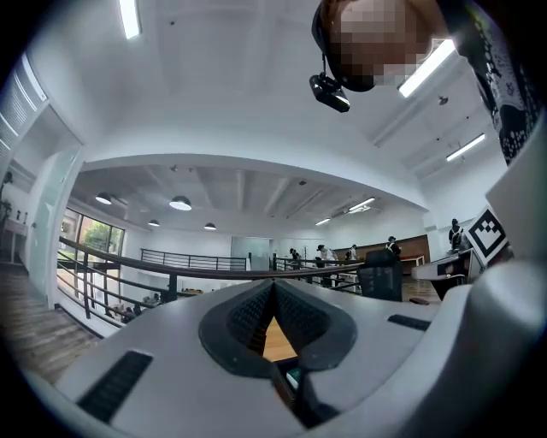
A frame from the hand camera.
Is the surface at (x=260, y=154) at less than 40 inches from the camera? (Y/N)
N

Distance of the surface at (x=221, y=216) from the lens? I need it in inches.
242.0 inches, roughly.

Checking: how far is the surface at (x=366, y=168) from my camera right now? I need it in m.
The surface at (x=366, y=168) sits about 1.888 meters away.

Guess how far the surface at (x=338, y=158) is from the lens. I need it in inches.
68.0 inches.

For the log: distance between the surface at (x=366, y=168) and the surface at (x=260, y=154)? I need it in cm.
I get 186.4 centimeters.

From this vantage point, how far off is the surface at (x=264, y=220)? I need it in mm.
The surface at (x=264, y=220) sits about 6690 millimeters away.

